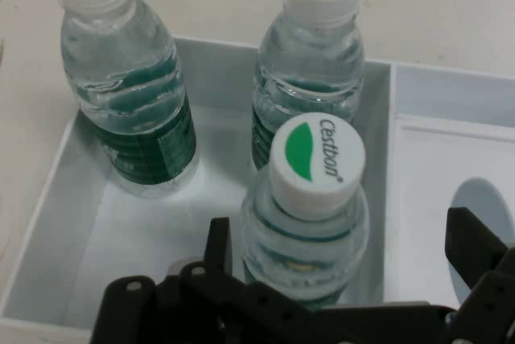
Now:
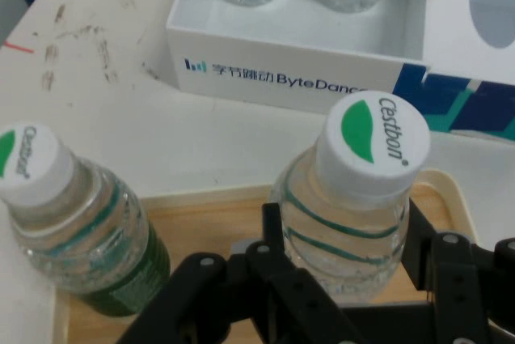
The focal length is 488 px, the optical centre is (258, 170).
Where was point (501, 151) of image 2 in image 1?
out of view
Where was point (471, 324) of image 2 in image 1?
on the gripper
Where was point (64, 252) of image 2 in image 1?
out of view
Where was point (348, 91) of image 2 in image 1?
out of view
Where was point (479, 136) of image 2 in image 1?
out of view
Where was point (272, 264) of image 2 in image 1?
on the gripper
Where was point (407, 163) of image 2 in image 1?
moved
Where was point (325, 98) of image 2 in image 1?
out of view
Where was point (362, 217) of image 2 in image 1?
moved
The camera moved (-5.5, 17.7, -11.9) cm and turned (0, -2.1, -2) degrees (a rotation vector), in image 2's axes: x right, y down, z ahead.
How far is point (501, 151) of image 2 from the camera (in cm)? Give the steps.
In image 1: out of view, so can't triangulate
Estimated depth ≈ 40.8 cm
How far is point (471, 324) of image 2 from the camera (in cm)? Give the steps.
In image 1: it moves with the camera, so can't triangulate
Estimated depth ≈ 10.0 cm
